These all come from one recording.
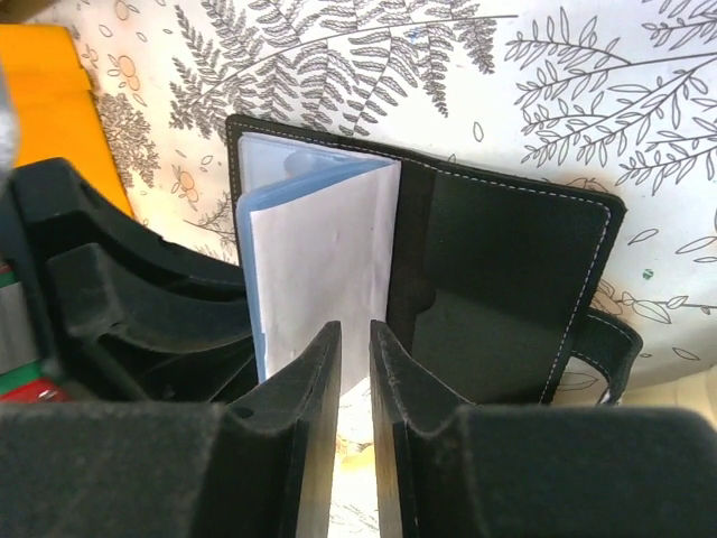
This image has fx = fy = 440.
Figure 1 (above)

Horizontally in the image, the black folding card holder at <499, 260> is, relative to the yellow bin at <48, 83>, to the right.
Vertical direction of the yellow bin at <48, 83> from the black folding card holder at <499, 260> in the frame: up
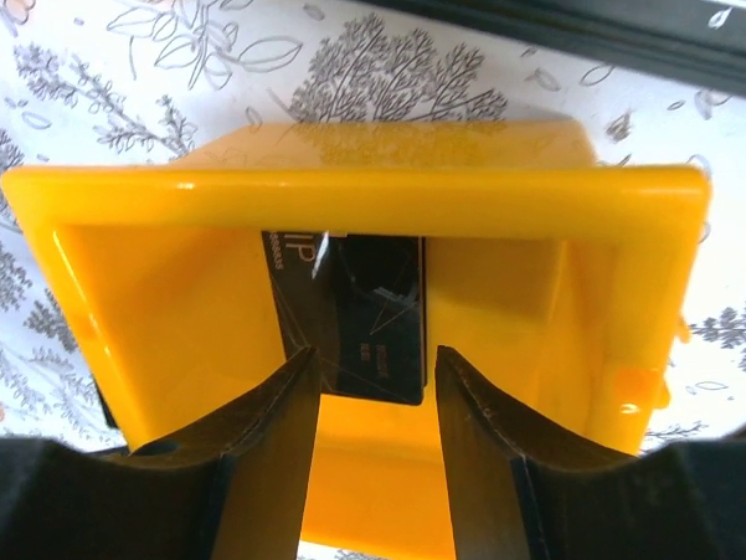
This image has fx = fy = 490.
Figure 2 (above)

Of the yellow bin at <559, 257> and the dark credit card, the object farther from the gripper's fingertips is the yellow bin.
